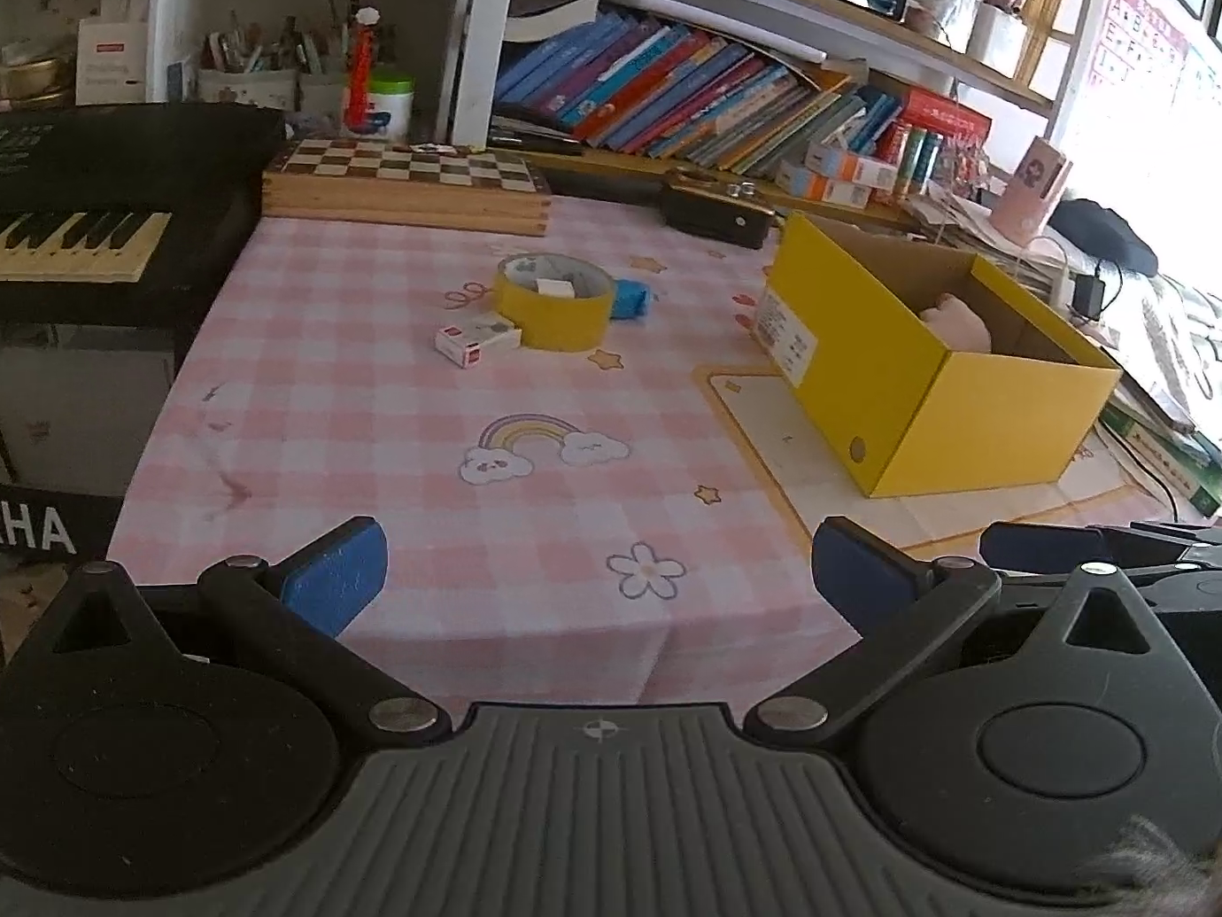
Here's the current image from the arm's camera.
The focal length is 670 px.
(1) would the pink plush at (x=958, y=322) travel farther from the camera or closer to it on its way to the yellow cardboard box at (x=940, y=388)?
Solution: closer
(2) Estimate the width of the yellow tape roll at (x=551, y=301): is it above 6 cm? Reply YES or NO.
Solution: YES
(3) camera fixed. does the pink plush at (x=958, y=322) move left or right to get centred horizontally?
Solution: left
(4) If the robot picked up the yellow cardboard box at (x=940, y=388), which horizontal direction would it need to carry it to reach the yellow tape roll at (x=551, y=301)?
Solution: left
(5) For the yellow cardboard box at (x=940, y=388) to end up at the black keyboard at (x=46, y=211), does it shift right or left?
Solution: left
